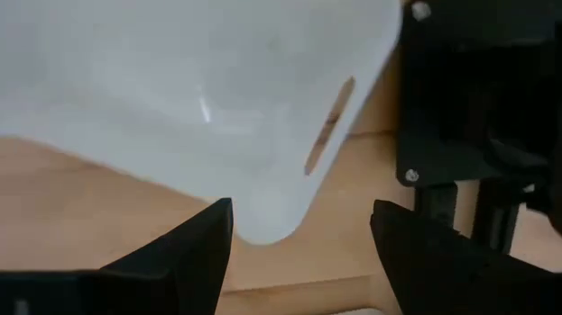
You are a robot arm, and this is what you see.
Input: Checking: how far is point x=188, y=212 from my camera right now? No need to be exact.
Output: That's 9 inches.
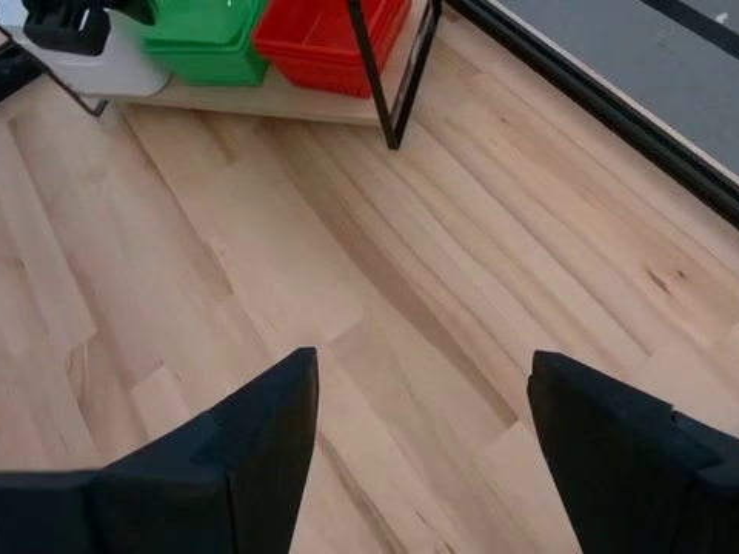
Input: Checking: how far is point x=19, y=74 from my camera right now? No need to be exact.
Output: That's 27 inches.
